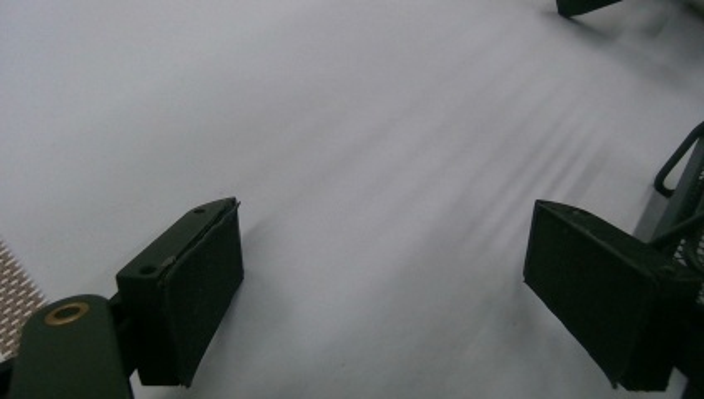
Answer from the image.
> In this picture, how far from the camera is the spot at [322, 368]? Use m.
0.093 m
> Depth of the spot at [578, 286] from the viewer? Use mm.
76 mm
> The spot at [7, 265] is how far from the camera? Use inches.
3.7 in
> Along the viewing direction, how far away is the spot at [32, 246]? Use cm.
9.8 cm
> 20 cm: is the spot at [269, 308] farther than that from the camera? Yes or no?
no
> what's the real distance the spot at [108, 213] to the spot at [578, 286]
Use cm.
12.4 cm
